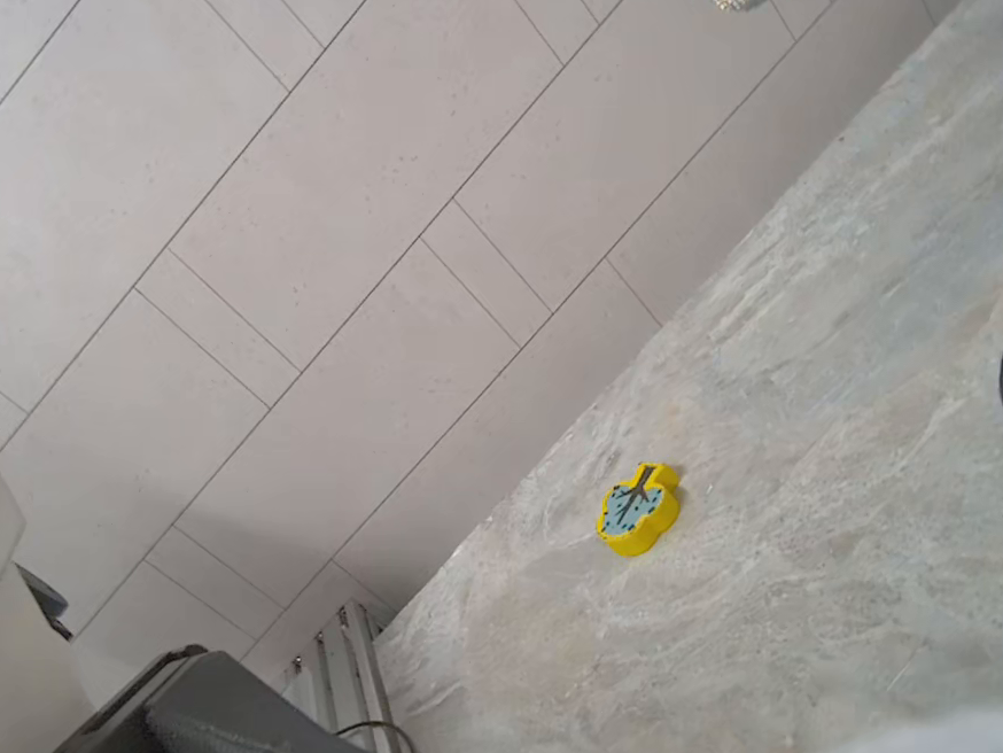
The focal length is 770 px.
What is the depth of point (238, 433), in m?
0.620
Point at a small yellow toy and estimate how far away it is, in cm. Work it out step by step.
Position in the image: (638, 510)
Edge pixels: (607, 542), (676, 473)
Size in pixels = sqrt((676 - 607)^2 + (542 - 473)^2) = 98 px
True size: about 5.8 cm
Distance from the camera = focal length * true size / size in pixels = 770 * 5.8 / 98 = 45.6 cm
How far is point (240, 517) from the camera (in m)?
0.645
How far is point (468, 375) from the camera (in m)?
0.640
